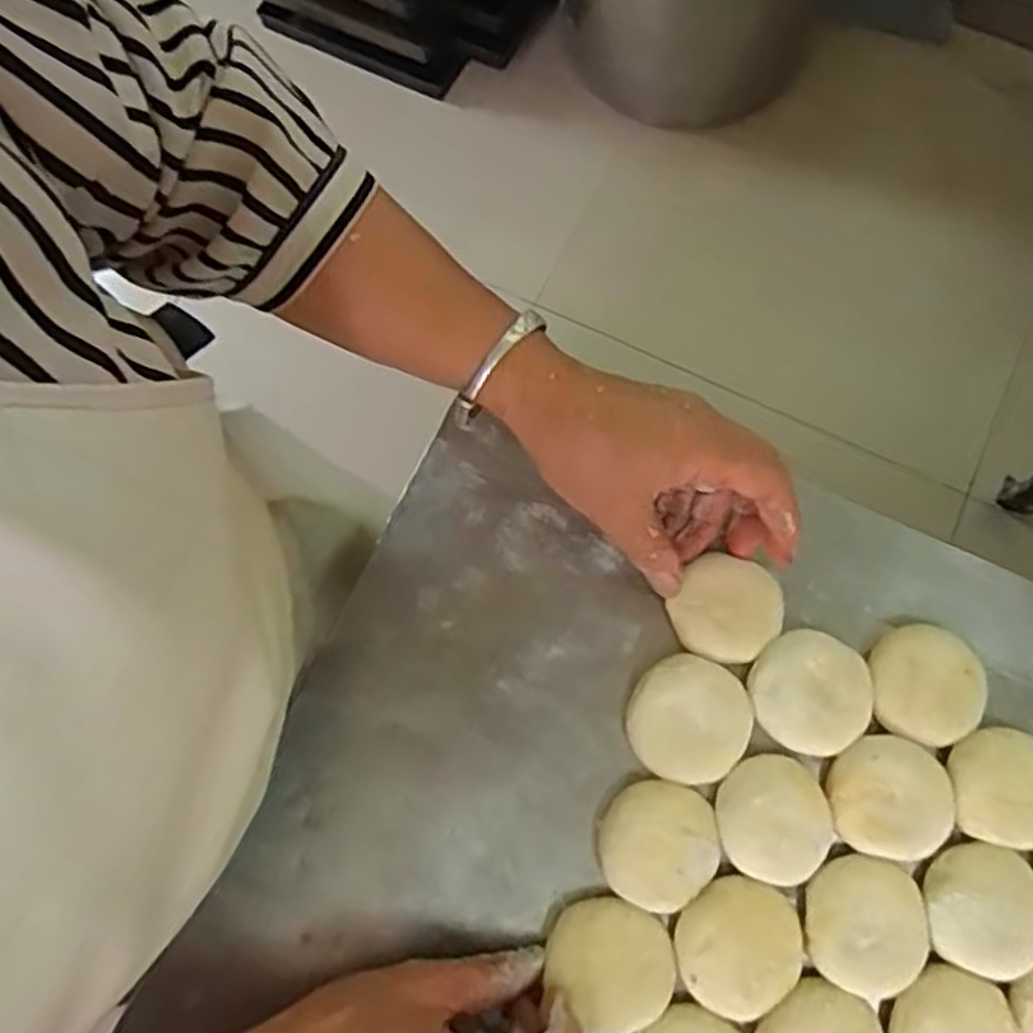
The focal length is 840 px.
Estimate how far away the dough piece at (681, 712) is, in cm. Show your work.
Edges: (689, 654), (689, 787)
Actual size ≈ 6.6 cm
Apparent size = 787 - 654 = 133 px
Distance from the camera = focal length × actual size / apparent size = 840 × 6.6 / 133 = 41.7 cm
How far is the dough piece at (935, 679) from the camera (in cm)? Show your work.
Edges: (927, 624), (927, 748)
Actual size ≈ 6.4 cm
Apparent size = 748 - 624 = 124 px
Distance from the camera = focal length × actual size / apparent size = 840 × 6.4 / 124 = 43.4 cm
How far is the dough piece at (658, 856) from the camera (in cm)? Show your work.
Edges: (659, 780), (659, 917)
Actual size ≈ 6.6 cm
Apparent size = 917 - 780 = 137 px
Distance from the camera = focal length × actual size / apparent size = 840 × 6.6 / 137 = 40.5 cm
